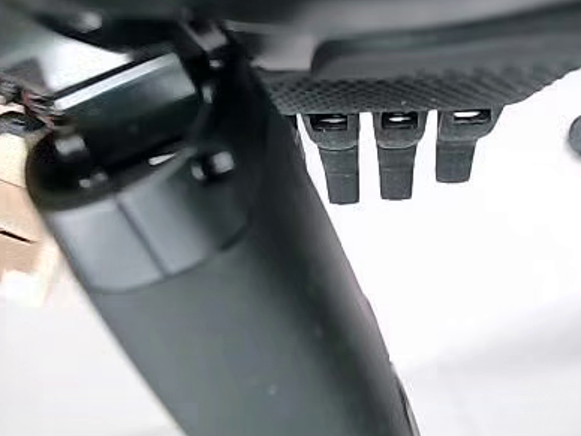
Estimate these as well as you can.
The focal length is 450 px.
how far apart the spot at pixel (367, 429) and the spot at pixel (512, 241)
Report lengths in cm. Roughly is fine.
54
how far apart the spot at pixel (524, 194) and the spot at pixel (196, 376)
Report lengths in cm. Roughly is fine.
57
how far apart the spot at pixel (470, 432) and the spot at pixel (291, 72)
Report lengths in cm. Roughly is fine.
69
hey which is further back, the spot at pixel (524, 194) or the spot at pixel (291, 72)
spot at pixel (524, 194)
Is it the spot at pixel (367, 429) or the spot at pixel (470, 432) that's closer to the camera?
spot at pixel (367, 429)
